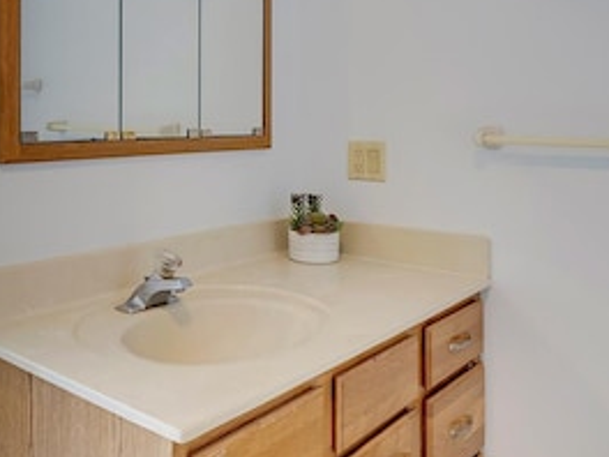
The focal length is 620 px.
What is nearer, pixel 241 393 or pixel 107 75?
pixel 241 393

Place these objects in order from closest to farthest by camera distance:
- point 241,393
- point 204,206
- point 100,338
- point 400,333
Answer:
point 241,393
point 100,338
point 400,333
point 204,206

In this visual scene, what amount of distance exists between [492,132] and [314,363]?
872 millimetres

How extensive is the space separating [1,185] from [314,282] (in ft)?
2.61

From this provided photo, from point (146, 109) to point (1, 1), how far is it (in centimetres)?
45

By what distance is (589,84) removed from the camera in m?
1.61

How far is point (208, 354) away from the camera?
140 centimetres

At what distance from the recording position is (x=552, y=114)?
5.43 feet

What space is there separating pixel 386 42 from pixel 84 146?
3.07 feet

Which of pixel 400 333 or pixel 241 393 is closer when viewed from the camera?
pixel 241 393

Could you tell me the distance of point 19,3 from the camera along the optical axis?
1061 millimetres

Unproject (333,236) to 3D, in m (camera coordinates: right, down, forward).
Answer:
(0.06, 0.01, 1.79)

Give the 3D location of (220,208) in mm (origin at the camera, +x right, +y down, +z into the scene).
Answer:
(-233, -54, 1680)

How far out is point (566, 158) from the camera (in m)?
1.67

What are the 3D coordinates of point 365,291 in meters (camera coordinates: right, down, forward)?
(0.12, 0.13, 1.55)

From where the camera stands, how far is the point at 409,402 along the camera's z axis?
1446mm

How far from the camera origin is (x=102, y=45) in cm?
128

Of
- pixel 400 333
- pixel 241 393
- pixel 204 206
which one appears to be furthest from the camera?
pixel 204 206

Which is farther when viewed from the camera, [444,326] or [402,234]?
[402,234]

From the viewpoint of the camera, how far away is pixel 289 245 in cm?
184

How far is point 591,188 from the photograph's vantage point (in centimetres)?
166

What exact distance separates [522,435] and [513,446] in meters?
0.04

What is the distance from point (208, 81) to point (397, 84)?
53 centimetres
